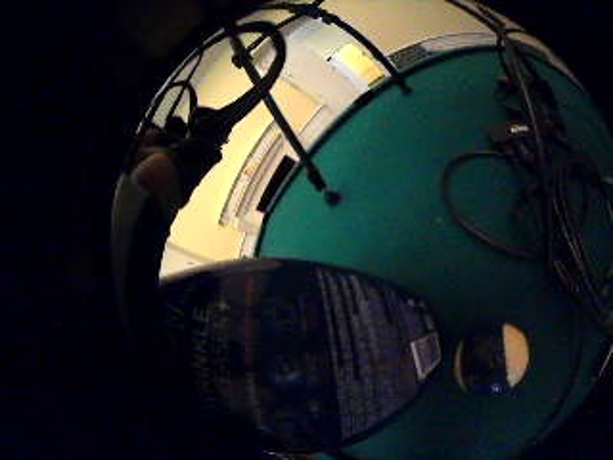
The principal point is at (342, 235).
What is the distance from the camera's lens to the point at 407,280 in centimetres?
15.9

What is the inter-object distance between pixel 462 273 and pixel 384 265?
3.91 inches

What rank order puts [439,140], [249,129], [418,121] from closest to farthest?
[439,140], [418,121], [249,129]

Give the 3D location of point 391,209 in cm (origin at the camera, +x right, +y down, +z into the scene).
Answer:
(7.4, -3.9, 21.4)

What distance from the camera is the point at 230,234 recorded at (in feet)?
7.035

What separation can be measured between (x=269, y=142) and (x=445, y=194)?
2.559 meters

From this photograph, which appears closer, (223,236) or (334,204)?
(334,204)

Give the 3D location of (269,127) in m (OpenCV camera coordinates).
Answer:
(-1.162, -1.692, 1.757)

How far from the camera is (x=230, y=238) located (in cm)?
216.3

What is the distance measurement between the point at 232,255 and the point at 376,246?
9.742ft

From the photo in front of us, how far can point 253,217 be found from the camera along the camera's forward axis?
6.764 ft

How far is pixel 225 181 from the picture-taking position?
5.935 feet

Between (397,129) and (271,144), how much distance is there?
2374 mm

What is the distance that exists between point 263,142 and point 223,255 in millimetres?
2103

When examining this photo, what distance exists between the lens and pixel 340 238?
285 millimetres

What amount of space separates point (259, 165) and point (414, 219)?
8.191 ft

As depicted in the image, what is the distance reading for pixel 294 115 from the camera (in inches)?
72.66

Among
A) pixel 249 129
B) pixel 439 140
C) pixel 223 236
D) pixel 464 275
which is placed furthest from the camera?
pixel 223 236

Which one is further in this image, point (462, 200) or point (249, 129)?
point (249, 129)

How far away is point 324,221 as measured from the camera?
35.6cm

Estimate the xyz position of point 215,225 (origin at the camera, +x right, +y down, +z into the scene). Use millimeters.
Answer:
(-2192, -172, 1951)

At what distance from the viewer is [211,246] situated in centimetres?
200.5

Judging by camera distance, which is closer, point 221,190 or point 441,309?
point 441,309
